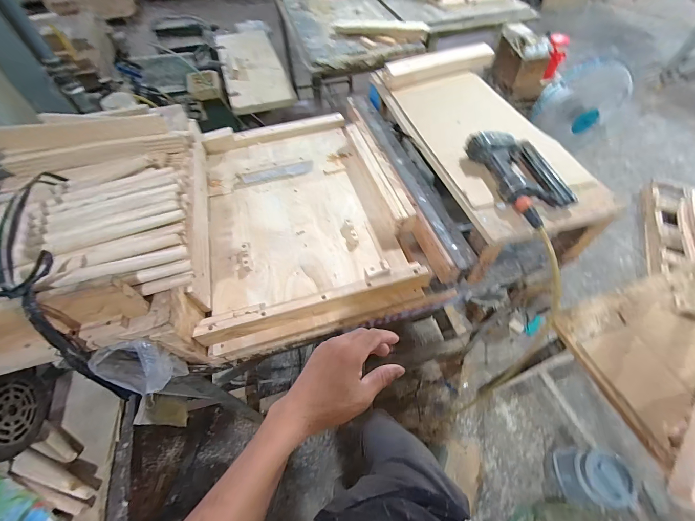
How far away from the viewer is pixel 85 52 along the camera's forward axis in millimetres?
1483

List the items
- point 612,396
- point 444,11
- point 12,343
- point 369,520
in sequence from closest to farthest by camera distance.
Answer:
1. point 369,520
2. point 12,343
3. point 612,396
4. point 444,11

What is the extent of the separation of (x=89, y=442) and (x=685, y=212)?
2.90 metres

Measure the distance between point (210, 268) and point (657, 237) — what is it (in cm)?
245.0

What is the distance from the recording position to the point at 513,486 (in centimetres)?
118.7

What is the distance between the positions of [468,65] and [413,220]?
676mm

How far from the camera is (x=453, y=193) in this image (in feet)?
2.33

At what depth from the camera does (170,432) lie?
1.30 meters

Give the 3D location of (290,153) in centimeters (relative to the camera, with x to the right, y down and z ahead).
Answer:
(-19.4, -36.9, 101.8)

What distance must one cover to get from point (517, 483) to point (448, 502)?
0.98 meters

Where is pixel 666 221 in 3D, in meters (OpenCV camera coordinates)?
(1.961, -0.241, 1.819)

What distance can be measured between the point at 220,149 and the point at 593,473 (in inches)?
65.96

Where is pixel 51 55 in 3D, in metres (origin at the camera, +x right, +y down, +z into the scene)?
(-0.960, -0.665, 0.960)

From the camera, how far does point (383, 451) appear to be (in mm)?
653

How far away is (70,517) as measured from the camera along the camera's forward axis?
1.823ft

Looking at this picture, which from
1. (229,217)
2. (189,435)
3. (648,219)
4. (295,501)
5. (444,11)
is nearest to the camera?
(229,217)

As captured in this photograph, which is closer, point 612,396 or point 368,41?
point 612,396

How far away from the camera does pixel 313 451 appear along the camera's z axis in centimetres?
126.4

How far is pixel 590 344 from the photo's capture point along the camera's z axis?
2.350ft

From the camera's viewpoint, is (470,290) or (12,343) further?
(470,290)

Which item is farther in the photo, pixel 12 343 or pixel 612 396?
pixel 612 396

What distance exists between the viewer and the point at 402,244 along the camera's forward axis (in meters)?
0.81

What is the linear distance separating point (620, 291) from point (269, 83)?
1822mm
